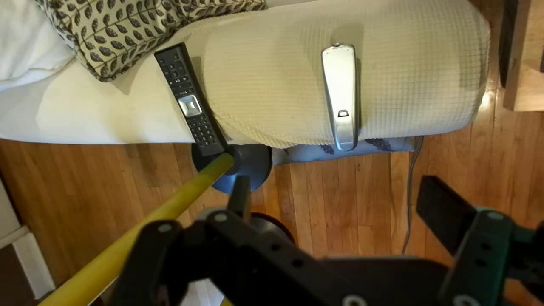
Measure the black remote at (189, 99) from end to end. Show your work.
Physical size ≈ 18.6 cm
Endpoints: (168, 47), (213, 154)
Apparent size = √((213 − 168)² + (154 − 47)²) = 116 px
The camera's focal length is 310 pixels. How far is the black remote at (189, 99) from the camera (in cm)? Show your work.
Distance = focal length × physical size / apparent size = 310 × 18.6 / 116 = 49.7 cm
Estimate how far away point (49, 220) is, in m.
1.730
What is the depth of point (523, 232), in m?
0.114
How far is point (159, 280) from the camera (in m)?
0.085
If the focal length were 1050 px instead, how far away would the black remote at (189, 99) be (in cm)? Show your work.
Distance = focal length × physical size / apparent size = 1050 × 18.6 / 116 = 168.4 cm
